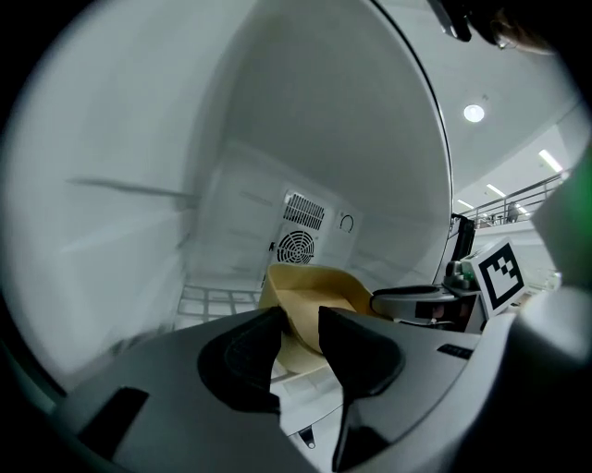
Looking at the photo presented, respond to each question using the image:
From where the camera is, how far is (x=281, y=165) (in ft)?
0.686

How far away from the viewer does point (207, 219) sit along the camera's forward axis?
0.177m

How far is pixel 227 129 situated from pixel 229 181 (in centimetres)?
7.2

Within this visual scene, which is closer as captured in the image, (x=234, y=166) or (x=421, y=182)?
(x=421, y=182)

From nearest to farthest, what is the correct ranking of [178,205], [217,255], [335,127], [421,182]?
[178,205] → [335,127] → [421,182] → [217,255]

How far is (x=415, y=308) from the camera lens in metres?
0.119

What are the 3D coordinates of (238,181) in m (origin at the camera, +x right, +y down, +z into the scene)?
(-0.089, -0.085, 0.187)

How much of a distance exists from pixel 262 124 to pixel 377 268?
1.112 feet

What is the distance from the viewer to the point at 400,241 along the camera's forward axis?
26.3 centimetres

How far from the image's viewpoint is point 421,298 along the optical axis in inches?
4.64

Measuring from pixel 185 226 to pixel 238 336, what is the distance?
10.8cm

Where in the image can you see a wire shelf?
(208, 301)

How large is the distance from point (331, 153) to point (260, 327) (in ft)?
0.596

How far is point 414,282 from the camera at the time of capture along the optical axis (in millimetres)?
225

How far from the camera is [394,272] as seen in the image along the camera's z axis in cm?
26.1

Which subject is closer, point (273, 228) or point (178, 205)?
point (178, 205)

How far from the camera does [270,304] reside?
0.112m

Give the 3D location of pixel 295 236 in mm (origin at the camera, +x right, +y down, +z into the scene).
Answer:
(-6, -5, 253)
